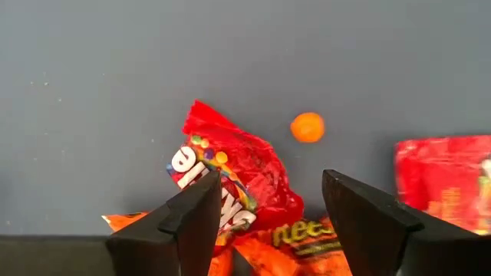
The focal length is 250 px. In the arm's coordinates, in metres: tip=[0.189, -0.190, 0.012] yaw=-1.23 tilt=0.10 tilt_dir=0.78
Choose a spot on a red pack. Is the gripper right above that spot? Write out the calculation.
Red pack: at (261, 206)
Going straight down, the gripper lands at: (269, 181)
Offset right in the image ≈ -0.003 m
Offset up in the image ≈ -0.013 m
Image right, in the arm's axes = (cos(yaw), sin(yaw)) = (cos(-1.23), sin(-1.23)) = (0.334, -0.942)
Image up, in the arm's axes = (-sin(yaw), cos(yaw)) = (0.942, 0.334)
Move = offset right * image right + offset up * image up = -0.003 * (0.334, -0.942) + (-0.013) * (0.942, 0.334) = (-0.013, -0.002) m
New position = tip + move = (0.189, -0.190) + (-0.013, -0.002) = (0.176, -0.192) m
Length of the move = sqrt((-0.013)^2 + (-0.002)^2) = 0.013 m
Lined up (within 0.02 m)? 0.013 < 0.02, so yes
